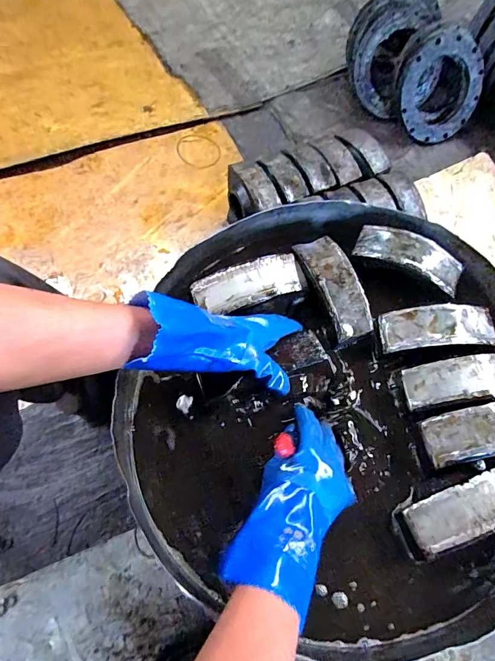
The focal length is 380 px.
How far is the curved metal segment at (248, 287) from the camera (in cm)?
52.7
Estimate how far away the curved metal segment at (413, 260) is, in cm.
56.0
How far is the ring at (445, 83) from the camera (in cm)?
113.5
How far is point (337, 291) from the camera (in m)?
0.521
